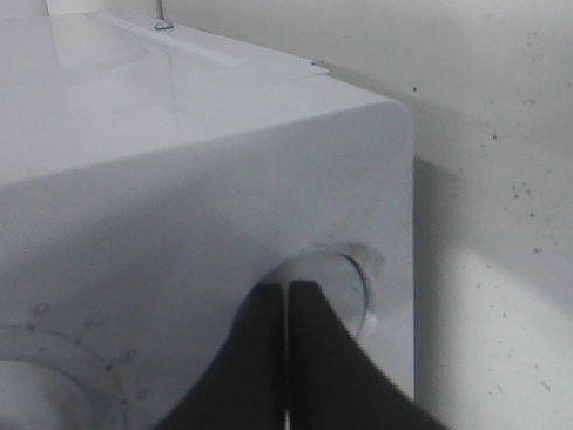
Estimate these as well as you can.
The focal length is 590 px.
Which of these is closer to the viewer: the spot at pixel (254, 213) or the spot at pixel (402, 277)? spot at pixel (254, 213)
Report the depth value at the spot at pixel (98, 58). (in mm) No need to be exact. 187
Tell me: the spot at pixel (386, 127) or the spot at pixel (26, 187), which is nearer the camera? spot at pixel (26, 187)
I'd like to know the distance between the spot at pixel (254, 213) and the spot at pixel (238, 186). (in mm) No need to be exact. 6
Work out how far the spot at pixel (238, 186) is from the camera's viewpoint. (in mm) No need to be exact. 105
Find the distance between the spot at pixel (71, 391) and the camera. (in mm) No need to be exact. 99
